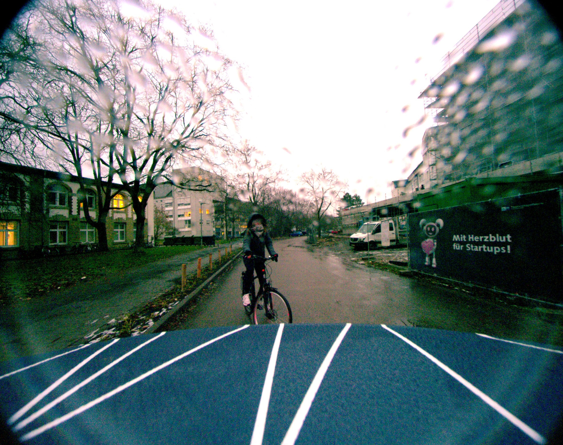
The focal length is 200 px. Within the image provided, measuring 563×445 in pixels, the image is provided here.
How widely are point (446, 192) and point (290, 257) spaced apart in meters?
8.73

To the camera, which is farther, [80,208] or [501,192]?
[80,208]

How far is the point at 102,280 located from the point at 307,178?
28.2 metres

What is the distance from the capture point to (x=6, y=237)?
1582 cm

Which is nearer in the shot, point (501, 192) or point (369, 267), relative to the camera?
point (501, 192)

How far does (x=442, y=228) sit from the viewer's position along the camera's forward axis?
16.8 feet

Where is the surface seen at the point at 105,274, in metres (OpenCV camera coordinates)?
(-6.97, 1.98, 7.77)

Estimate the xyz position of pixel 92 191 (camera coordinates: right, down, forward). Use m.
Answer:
(-20.37, -3.52, 21.18)

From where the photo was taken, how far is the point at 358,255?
13.2 m

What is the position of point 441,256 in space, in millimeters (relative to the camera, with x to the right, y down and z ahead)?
(4126, 839, 5142)

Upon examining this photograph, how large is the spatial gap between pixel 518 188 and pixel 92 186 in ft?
102

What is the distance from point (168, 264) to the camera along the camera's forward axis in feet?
32.6

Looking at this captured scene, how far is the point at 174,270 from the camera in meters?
8.34

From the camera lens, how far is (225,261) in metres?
10.4

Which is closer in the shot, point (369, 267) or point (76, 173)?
point (369, 267)

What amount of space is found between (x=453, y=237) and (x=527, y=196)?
8.44 ft

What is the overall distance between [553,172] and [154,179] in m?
27.6

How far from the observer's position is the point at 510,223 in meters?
3.66

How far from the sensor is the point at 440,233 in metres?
5.21

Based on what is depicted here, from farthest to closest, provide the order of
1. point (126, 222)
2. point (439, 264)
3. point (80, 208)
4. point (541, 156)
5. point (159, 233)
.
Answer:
point (159, 233)
point (126, 222)
point (80, 208)
point (541, 156)
point (439, 264)

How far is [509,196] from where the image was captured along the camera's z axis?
5.26 metres

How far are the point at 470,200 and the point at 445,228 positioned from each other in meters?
1.30

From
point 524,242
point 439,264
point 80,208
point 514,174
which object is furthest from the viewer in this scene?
point 80,208
